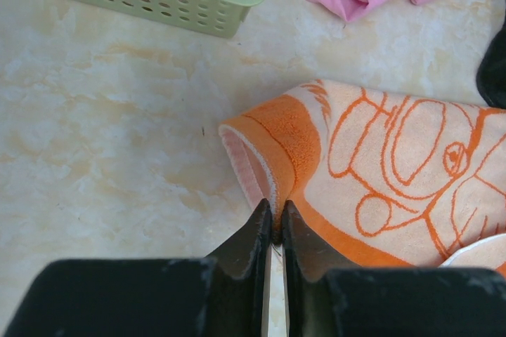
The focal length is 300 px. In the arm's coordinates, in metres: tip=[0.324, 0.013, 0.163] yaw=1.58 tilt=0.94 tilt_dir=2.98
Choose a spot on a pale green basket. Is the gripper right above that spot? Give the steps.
Pale green basket: pixel (211, 17)
Going straight down, the gripper lands at: (240, 196)
Offset right in the picture ≈ -0.032 m
Offset up in the picture ≈ 0.146 m
Picture right, in the arm's axes = (cos(yaw), sin(yaw)) = (cos(1.58), sin(1.58)) = (-0.009, 1.000)
Picture up, in the arm's axes = (-sin(yaw), cos(yaw)) = (-1.000, -0.009)
Move = offset right × picture right + offset up × picture up = -0.032 × (-0.009, 1.000) + 0.146 × (-1.000, -0.009) = (-0.146, -0.033) m
Goal = tip + move = (0.324, 0.013) + (-0.146, -0.033) = (0.178, -0.020) m
Distance to move = √((-0.146)² + (-0.033)²) = 0.150 m
Lined up (within 0.02 m)? 0.150 ≥ 0.02, so no
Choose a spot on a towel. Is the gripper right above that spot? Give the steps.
Towel: pixel (424, 180)
Going straight down, the gripper lands at: (240, 196)
Offset right in the picture ≈ 0.203 m
Offset up in the picture ≈ 0.017 m
Picture right, in the arm's axes = (cos(yaw), sin(yaw)) = (cos(1.58), sin(1.58)) = (-0.009, 1.000)
Picture up, in the arm's axes = (-sin(yaw), cos(yaw)) = (-1.000, -0.009)
Move = offset right × picture right + offset up × picture up = 0.203 × (-0.009, 1.000) + 0.017 × (-1.000, -0.009) = (-0.019, 0.203) m
Goal = tip + move = (0.324, 0.013) + (-0.019, 0.203) = (0.305, 0.216) m
Distance to move = √((-0.019)² + 0.203²) = 0.204 m
Lined up (within 0.02 m)? 0.204 ≥ 0.02, so no
